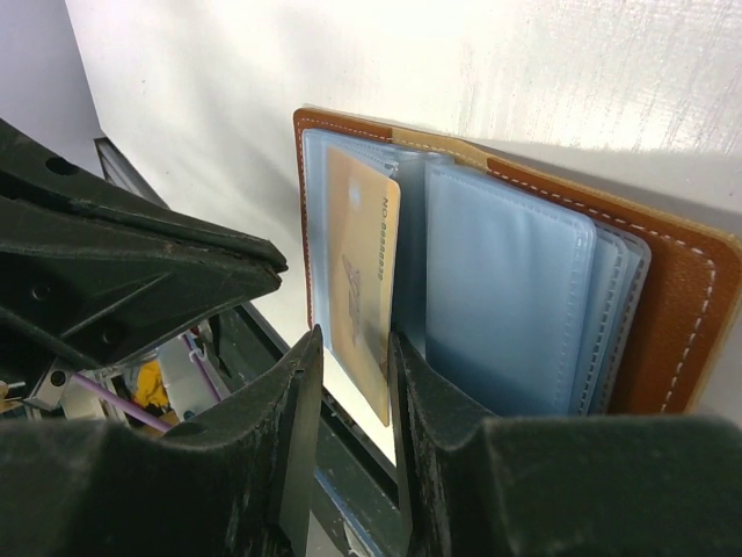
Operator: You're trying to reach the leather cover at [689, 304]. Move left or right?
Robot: Right
